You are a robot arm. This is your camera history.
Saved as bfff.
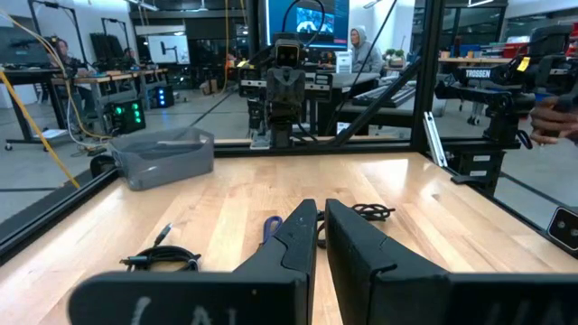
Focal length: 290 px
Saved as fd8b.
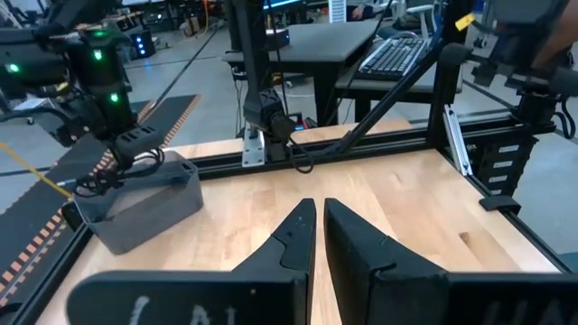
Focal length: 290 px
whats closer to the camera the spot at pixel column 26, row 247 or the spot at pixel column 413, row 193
The spot at pixel column 413, row 193.
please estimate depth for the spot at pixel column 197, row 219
0.548 m.
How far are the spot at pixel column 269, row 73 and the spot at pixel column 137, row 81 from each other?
4.618 m.
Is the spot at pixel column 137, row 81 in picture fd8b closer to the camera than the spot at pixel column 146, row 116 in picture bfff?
Yes.
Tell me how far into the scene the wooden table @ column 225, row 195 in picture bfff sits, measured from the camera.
0.550 m.
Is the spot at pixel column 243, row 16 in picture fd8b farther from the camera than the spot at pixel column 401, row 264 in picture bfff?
Yes.
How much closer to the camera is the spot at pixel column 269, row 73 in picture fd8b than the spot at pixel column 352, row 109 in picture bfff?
0.447 m.
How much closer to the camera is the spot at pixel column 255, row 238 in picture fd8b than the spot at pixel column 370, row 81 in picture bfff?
0.832 m.
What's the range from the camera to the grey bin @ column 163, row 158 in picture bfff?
0.577 m.
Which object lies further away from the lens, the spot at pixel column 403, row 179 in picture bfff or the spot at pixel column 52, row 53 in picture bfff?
The spot at pixel column 52, row 53 in picture bfff.
